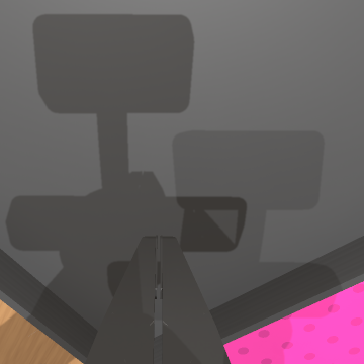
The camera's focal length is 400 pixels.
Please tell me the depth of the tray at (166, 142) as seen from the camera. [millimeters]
Somewhere near 223mm.
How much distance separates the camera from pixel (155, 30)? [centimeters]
Close to 19.3cm.
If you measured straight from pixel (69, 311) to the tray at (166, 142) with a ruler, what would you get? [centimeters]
Close to 14.8cm.
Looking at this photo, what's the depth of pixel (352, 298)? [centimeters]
The camera is 30.0cm from pixel (352, 298).
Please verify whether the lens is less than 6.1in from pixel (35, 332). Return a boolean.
false
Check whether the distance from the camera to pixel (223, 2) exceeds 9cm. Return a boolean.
true
